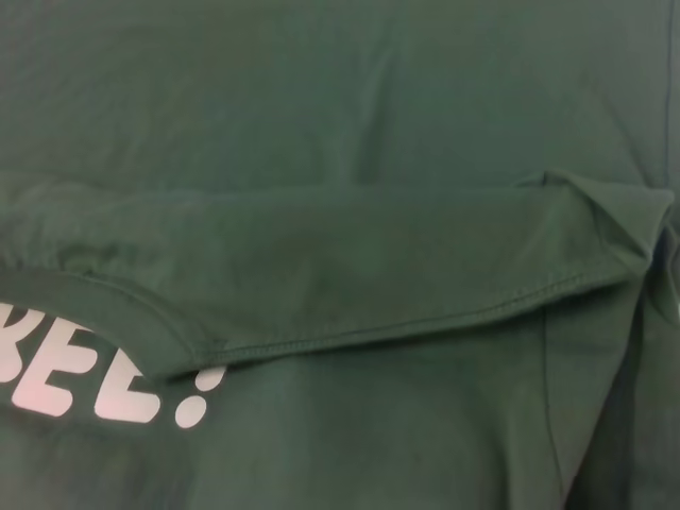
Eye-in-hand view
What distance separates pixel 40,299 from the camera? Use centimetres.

32.1

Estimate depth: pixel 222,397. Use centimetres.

26.0

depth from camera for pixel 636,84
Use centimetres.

31.3

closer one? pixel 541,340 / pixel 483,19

pixel 541,340

